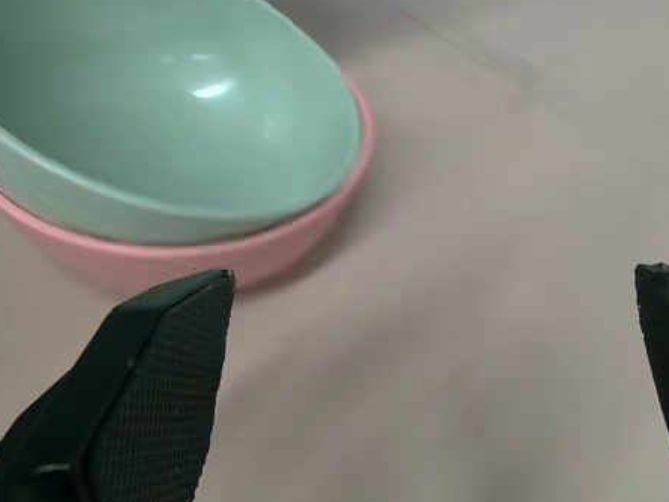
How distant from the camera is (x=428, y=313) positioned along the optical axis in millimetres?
236

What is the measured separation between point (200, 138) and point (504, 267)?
5.61 inches

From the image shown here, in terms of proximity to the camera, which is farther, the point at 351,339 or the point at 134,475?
the point at 351,339

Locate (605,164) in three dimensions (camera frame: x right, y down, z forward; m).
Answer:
(0.153, -0.049, 0.320)

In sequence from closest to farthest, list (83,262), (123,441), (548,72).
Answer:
(123,441)
(83,262)
(548,72)

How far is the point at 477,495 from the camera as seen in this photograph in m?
0.20

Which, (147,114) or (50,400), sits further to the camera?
(147,114)

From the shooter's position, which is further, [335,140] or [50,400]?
[335,140]

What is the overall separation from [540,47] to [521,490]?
12.24 inches

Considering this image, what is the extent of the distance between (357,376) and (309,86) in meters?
0.12

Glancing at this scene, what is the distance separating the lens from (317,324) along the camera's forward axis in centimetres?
22.6

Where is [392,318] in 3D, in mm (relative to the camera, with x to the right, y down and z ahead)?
(23, 26, 233)

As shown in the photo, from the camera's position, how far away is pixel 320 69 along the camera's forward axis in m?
0.24

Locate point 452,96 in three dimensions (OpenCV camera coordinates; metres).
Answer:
(0.069, -0.090, 0.337)

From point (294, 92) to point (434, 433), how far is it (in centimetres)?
14.6

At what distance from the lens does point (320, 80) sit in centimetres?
24.0

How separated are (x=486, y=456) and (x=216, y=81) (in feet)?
0.60

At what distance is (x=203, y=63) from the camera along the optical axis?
0.25 meters

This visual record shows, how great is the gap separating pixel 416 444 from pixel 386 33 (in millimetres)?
264

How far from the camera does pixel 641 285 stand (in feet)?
0.31

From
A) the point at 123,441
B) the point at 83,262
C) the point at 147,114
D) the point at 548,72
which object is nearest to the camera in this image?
the point at 123,441

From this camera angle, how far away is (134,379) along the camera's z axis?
6.8cm

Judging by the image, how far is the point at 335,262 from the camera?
0.25 metres
